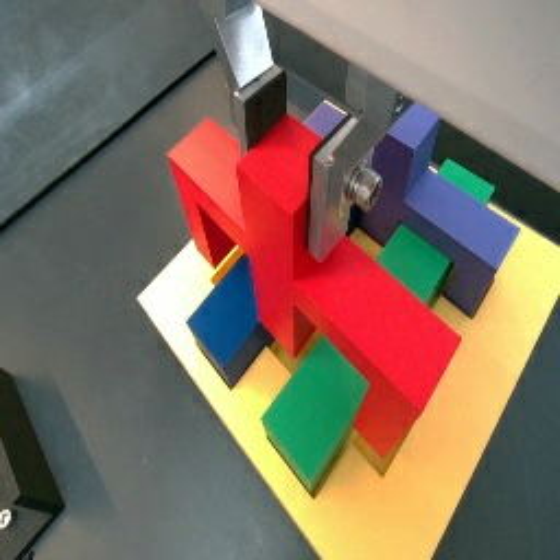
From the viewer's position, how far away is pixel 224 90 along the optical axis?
1.483 ft

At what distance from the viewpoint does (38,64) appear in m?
0.401

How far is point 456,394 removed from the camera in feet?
0.690

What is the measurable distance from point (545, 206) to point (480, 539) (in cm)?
22.3

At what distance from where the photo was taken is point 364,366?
14.4cm

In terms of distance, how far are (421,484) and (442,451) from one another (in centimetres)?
2.0

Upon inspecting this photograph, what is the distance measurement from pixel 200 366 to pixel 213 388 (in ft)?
0.053

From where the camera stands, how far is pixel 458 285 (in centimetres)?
22.4

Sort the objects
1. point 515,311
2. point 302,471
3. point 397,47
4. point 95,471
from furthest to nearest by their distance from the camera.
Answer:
point 95,471 > point 515,311 > point 302,471 > point 397,47

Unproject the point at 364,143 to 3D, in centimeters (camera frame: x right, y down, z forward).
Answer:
(3.0, -3.4, 11.2)

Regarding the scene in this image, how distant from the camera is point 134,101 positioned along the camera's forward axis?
0.443 meters

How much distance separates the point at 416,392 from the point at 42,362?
12.84 inches

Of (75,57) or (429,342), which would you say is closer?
(429,342)

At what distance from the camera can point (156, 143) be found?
42.3 cm

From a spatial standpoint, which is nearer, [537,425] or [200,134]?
[200,134]

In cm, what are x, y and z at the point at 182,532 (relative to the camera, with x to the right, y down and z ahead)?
(-6.5, 13.6, 24.3)

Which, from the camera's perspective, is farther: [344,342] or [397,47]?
[344,342]

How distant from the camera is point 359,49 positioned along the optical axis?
76 mm

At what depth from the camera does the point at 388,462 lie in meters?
0.228

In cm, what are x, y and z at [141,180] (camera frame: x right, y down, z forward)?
(-15.5, -8.7, 39.8)

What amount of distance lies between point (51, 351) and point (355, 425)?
0.284 metres

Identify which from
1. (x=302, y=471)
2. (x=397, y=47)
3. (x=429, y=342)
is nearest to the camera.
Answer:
(x=397, y=47)

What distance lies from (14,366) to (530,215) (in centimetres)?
49.3
